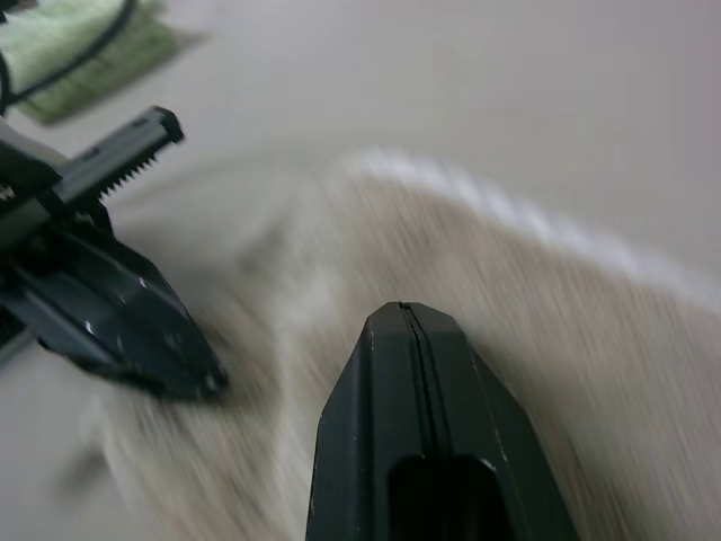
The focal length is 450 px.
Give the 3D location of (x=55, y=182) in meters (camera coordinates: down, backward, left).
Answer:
(-0.029, -0.145, 0.098)

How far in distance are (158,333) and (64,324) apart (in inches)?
1.09

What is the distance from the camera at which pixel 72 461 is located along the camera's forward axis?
0.136 metres

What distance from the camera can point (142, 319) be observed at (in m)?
0.123

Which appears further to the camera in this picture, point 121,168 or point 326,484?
point 121,168

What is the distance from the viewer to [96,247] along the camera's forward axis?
143 millimetres

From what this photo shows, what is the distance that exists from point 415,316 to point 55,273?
114 millimetres

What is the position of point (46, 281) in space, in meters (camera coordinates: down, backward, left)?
(0.003, -0.132, 0.092)

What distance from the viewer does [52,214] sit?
0.461 ft

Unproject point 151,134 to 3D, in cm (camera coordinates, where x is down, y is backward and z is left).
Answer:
(-5.2, -16.8, 7.7)

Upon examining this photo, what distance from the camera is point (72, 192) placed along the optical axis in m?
0.146

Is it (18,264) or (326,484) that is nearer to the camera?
(326,484)

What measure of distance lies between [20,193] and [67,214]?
0.014 meters

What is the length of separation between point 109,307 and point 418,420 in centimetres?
10.2

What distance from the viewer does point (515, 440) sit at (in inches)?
2.38

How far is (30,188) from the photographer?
0.140m

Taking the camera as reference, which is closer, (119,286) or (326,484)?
(326,484)

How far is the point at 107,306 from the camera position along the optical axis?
0.126 metres

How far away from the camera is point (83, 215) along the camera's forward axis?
0.151 metres

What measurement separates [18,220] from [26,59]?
0.282 metres
